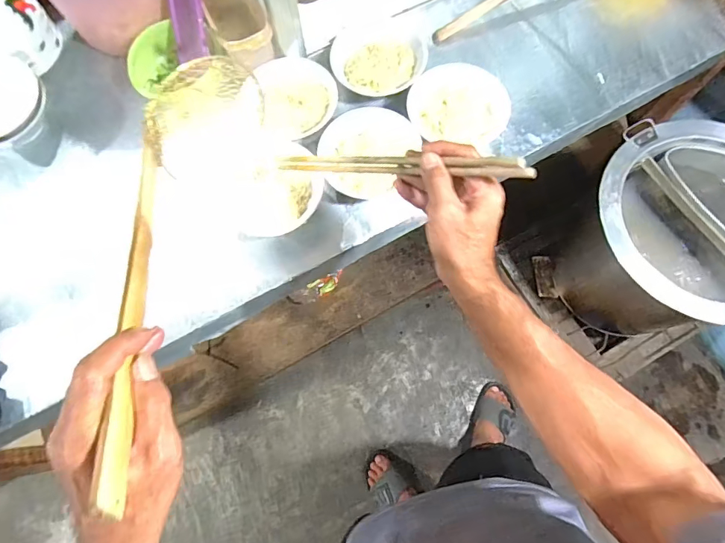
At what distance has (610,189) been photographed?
2.698ft

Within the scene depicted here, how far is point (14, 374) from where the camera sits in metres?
0.635

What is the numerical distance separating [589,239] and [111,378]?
3.751 ft

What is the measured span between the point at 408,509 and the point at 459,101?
1.965 ft

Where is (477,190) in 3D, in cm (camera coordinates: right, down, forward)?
(11.0, -7.7, 41.0)

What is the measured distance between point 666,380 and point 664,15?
41.22 inches

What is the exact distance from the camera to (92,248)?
680 mm

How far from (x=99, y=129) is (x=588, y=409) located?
0.865 m

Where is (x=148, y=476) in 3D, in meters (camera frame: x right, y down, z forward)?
(-0.143, 0.137, 0.288)

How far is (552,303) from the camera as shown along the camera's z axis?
1120 mm

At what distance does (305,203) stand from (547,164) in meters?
0.790

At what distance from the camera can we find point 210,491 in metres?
1.318

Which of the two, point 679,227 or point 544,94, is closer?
point 544,94

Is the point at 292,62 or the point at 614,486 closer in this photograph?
the point at 614,486

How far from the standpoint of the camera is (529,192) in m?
1.176

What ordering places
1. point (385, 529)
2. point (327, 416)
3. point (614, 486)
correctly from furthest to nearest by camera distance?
point (327, 416)
point (385, 529)
point (614, 486)

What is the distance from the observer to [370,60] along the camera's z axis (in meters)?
0.732

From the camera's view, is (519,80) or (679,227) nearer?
(519,80)

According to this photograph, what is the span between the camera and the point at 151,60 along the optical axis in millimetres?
762

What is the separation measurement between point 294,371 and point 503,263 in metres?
0.733

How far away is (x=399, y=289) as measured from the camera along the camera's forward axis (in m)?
1.281

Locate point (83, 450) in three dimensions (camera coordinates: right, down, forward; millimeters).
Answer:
(-172, 111, 266)

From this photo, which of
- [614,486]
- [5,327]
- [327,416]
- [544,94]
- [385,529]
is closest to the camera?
[614,486]
